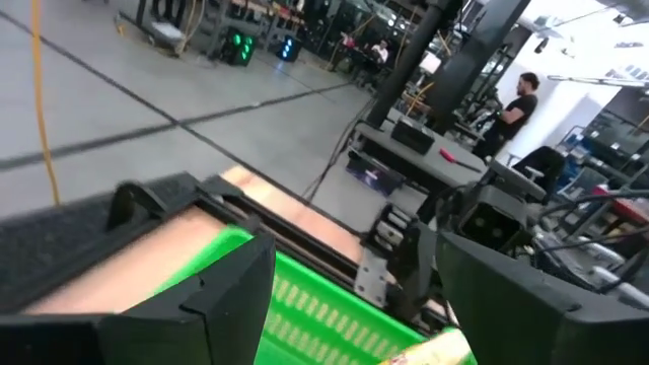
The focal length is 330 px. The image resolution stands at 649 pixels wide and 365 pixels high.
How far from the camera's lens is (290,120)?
12.063 feet

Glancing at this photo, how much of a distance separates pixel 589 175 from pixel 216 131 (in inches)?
208.64

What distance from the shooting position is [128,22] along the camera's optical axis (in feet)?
12.25

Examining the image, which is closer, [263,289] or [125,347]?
[125,347]

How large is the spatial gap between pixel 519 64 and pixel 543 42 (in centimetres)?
36.5

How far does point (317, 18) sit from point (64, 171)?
181.44 inches

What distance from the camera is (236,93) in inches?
142.81

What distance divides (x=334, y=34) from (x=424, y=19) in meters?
4.86

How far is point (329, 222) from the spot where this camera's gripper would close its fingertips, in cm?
54.9

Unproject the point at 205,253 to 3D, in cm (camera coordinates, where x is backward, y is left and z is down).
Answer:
(-17.4, 6.5, 3.6)

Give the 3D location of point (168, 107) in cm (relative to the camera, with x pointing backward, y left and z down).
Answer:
(-259.6, 125.8, -61.8)

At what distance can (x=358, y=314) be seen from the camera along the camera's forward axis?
19.6 centimetres

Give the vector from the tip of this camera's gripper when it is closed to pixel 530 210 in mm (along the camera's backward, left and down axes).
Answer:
(-216, -193, 6)

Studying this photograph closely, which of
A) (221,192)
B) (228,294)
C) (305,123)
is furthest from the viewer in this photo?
(305,123)

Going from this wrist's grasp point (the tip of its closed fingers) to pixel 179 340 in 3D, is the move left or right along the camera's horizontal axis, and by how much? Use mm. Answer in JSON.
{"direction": "left", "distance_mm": 33}

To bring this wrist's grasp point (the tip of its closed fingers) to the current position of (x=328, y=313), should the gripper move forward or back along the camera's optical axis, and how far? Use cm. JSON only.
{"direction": "forward", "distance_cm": 8.9}

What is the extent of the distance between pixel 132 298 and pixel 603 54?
5.68 metres

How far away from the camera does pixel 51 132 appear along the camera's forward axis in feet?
5.73

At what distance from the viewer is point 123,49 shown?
124.46 inches

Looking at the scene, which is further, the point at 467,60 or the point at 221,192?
the point at 467,60

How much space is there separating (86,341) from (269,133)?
3.15 meters

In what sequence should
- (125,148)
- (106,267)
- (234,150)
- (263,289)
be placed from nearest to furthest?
(263,289) → (106,267) → (125,148) → (234,150)

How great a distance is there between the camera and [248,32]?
4.37m

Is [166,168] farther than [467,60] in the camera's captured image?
Yes

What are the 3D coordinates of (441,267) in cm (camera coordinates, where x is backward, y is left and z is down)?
(-10.4, -3.6, 2.6)

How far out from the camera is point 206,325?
59mm

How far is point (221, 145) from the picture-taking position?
8.186 ft
